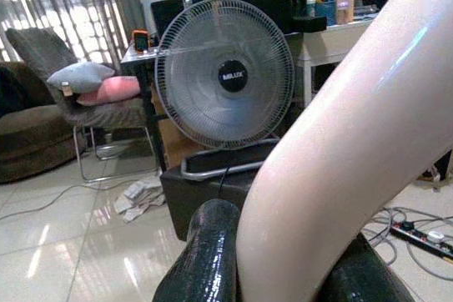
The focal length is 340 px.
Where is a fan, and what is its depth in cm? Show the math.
Pixel: (224, 70)
Endpoints: (155, 75), (293, 75)
Span in pixels = 293 − 155 = 138 px
Physical span ≈ 42.2 cm
Distance = focal length × physical span ÷ span in pixels = 340 × 42.2 ÷ 138 = 104.0 cm
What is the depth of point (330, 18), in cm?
125.2
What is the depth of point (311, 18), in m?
1.134
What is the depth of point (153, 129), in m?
1.271
